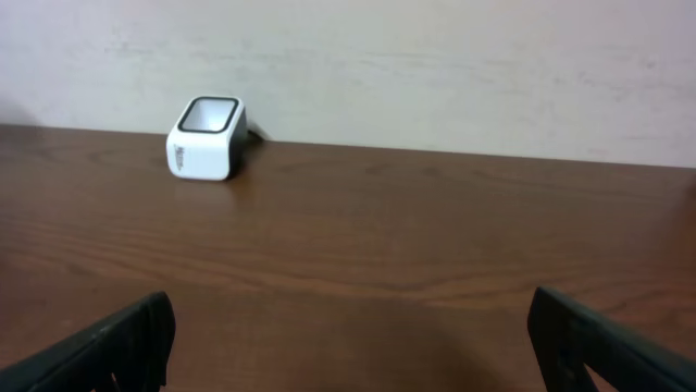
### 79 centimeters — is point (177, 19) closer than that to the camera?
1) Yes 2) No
1)

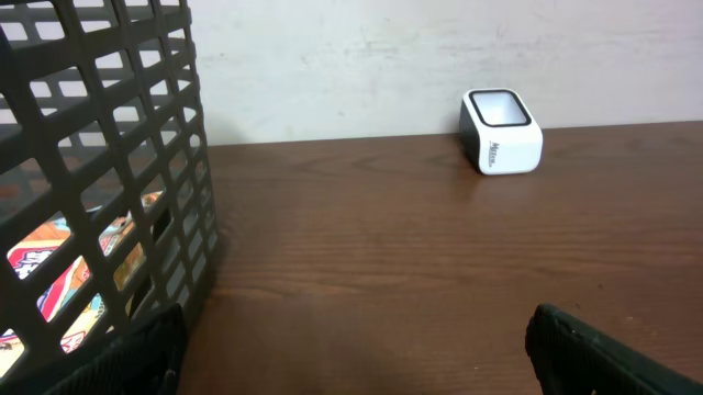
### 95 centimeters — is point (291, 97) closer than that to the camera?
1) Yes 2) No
1)

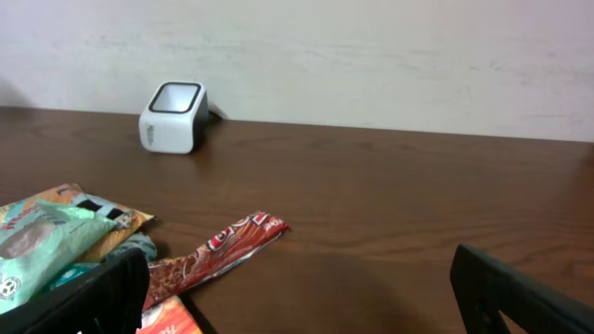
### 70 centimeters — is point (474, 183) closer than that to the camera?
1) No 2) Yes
2)

